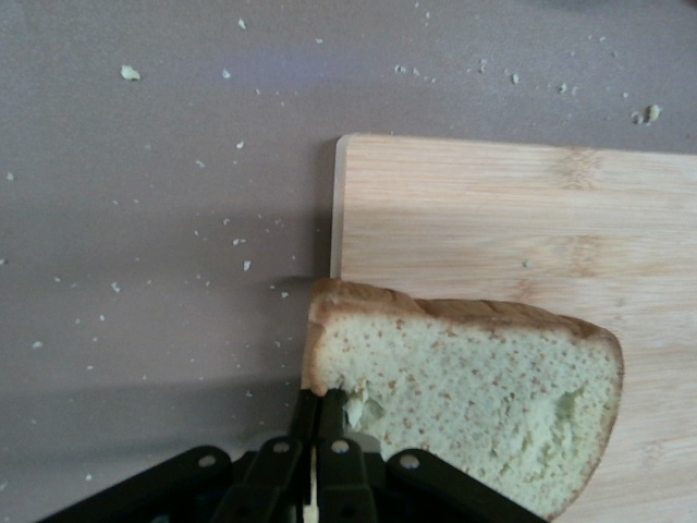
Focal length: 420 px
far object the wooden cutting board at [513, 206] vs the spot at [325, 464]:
wooden cutting board at [513, 206]
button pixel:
no button in this image
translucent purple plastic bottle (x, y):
translucent purple plastic bottle not visible
